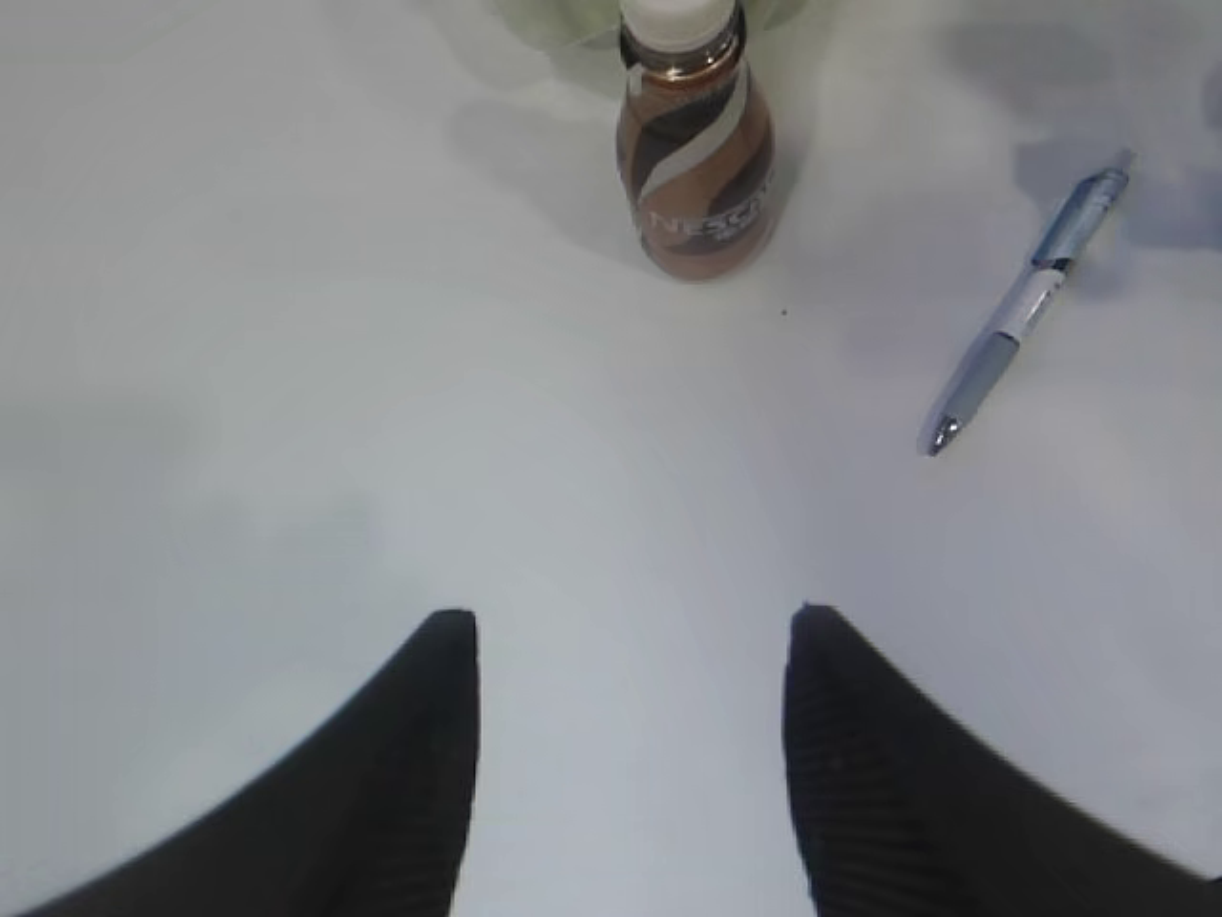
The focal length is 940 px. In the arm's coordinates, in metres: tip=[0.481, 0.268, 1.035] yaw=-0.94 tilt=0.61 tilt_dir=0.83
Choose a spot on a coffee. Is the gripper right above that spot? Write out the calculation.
Coffee: at (697, 161)
Going straight down, the gripper lands at: (712, 658)
Offset right in the image ≈ 0.002 m
Offset up in the image ≈ 0.161 m
Image right, in the arm's axes = (cos(yaw), sin(yaw)) = (cos(-0.94), sin(-0.94)) = (0.590, -0.808)
Image up, in the arm's axes = (-sin(yaw), cos(yaw)) = (0.808, 0.590)
Move = offset right × image right + offset up × image up = 0.002 × (0.590, -0.808) + 0.161 × (0.808, 0.590) = (0.131, 0.093) m
Target = tip + move = (0.481, 0.268) + (0.131, 0.093) = (0.612, 0.361) m
Distance to move = √(0.131² + 0.093²) = 0.161 m
Lined up (within 0.02 m)? 0.161 ≥ 0.02, so no
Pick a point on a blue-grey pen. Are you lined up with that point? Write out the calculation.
Blue-grey pen: at (1022, 308)
Going straight down, the gripper lands at: (712, 658)
Offset right in the image ≈ 0.124 m
Offset up in the image ≈ 0.136 m
Image right, in the arm's axes = (cos(yaw), sin(yaw)) = (cos(-0.94), sin(-0.94)) = (0.590, -0.808)
Image up, in the arm's axes = (-sin(yaw), cos(yaw)) = (0.808, 0.590)
Move = offset right × image right + offset up × image up = 0.124 × (0.590, -0.808) + 0.136 × (0.808, 0.590) = (0.183, -0.020) m
Target = tip + move = (0.481, 0.268) + (0.183, -0.020) = (0.664, 0.248) m
Distance to move = √(0.183² + (-0.020)²) = 0.184 m
Lined up (within 0.02 m)? 0.184 ≥ 0.02, so no
